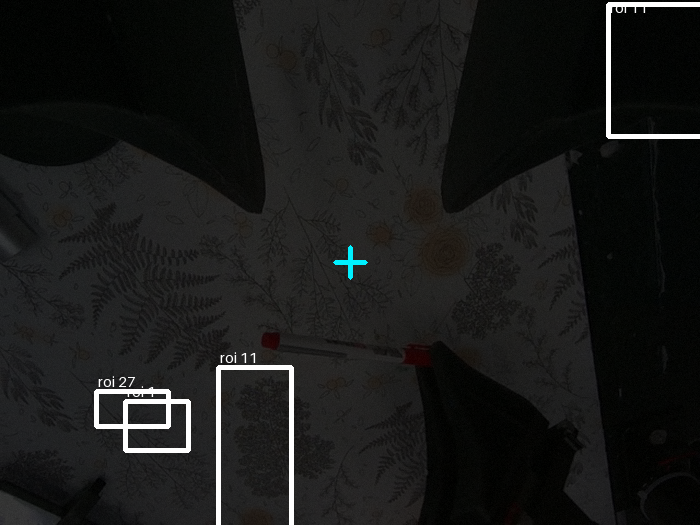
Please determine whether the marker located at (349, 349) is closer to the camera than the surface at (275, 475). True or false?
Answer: true
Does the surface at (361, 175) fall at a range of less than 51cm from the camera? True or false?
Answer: true
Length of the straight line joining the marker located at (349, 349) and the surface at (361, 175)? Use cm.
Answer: 12.4
